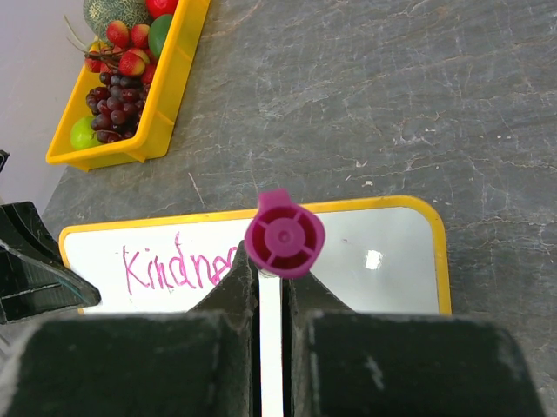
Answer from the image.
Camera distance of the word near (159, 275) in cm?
Approximately 25.5 cm.
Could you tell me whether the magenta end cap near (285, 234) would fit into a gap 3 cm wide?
yes
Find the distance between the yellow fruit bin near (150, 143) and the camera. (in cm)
Roughly 48.5 cm from the viewpoint.
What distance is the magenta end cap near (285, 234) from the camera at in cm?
About 8.3 cm.
